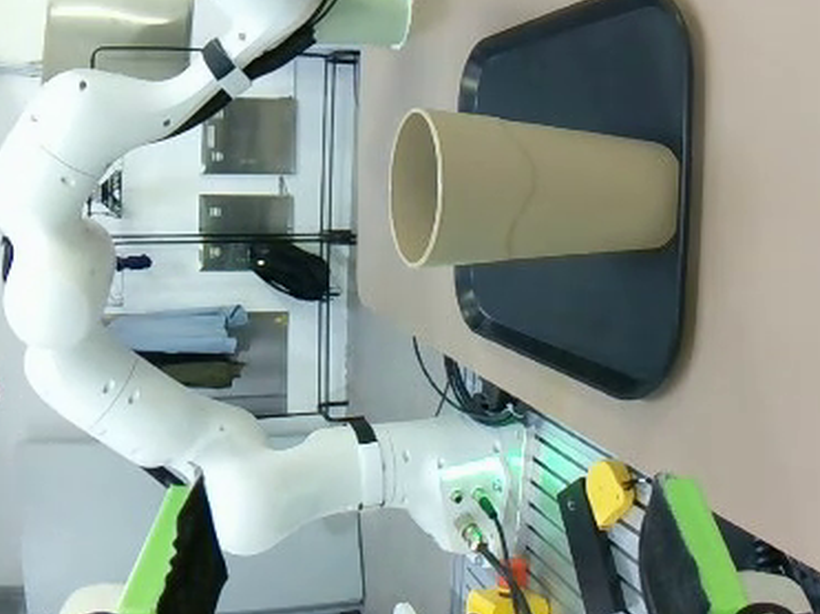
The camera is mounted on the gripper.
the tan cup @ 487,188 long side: 17 cm
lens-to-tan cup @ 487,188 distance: 40 cm
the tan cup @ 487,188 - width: 7 cm
